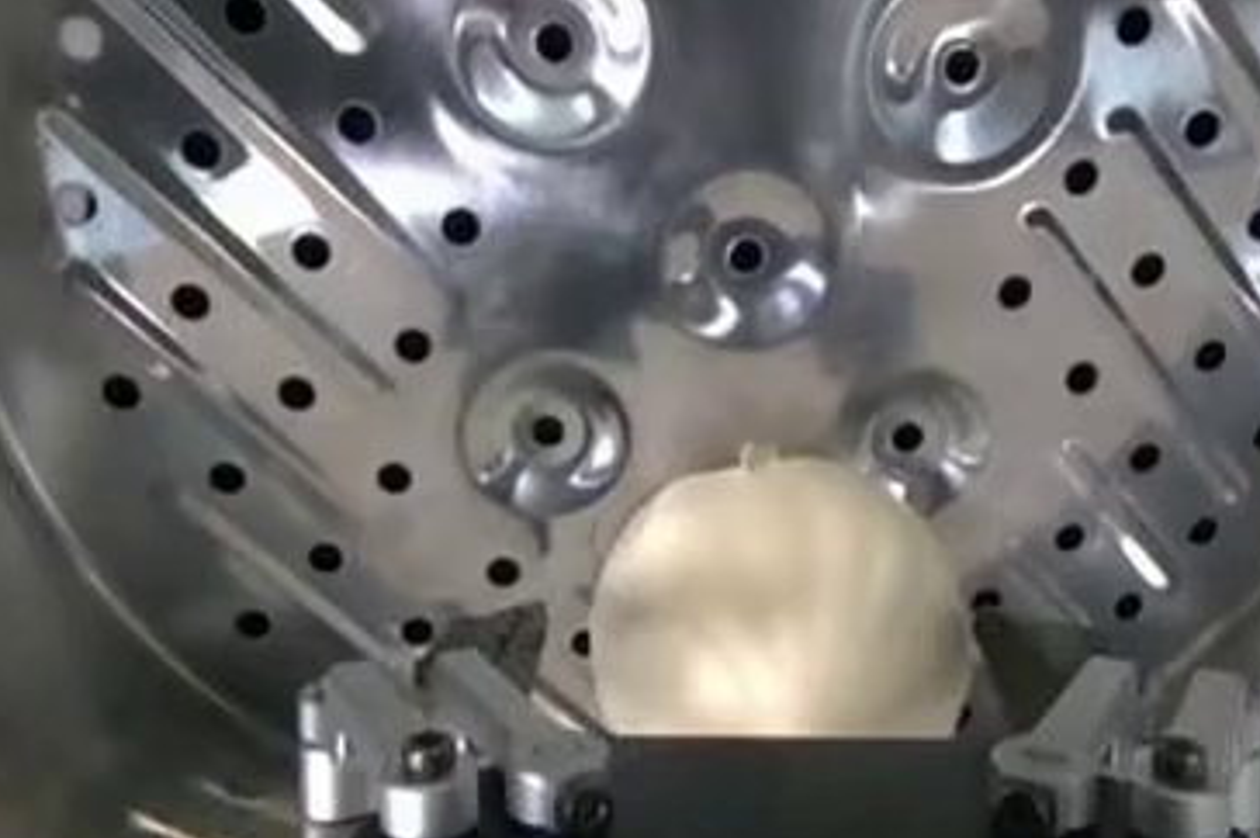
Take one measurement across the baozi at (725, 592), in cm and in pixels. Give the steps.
True size: about 7.6 cm
Endpoints: (597, 592), (960, 592)
Apparent size = 960 - 597 = 363 px
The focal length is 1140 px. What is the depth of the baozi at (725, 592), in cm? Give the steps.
Distance from the camera = focal length * true size / apparent size = 1140 * 7.6 / 363 = 23.9 cm
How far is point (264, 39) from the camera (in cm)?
19.1
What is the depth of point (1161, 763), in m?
0.154
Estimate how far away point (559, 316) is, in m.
0.214
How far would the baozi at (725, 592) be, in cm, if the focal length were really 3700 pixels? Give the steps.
Distance from the camera = focal length * true size / apparent size = 3700 * 7.6 / 363 = 77.5 cm
